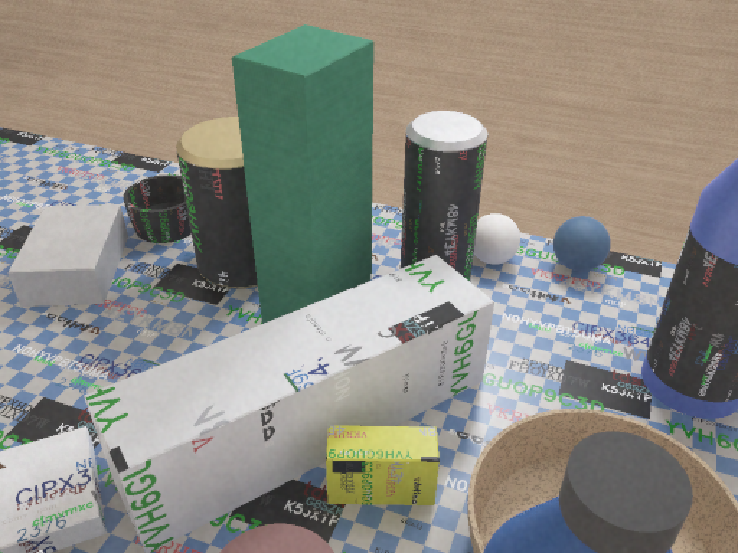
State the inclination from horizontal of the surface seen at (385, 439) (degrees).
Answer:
0
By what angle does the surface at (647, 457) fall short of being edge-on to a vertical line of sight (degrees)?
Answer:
90
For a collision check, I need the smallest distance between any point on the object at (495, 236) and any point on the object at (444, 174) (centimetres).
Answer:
1.5
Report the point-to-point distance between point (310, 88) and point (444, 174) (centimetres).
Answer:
11.7
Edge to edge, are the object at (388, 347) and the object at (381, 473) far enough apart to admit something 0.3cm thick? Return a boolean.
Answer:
true
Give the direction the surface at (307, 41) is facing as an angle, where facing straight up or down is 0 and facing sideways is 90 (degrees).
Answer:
0
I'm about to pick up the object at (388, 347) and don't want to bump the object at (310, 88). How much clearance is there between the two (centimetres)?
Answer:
2.5
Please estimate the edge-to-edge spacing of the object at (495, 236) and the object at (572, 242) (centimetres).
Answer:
2.6
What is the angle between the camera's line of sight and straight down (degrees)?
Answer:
52
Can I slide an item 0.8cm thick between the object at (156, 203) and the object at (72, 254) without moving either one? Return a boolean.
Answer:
false
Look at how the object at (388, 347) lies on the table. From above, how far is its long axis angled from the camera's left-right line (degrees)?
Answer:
33
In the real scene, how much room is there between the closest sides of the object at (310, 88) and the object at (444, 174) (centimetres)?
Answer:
2.5
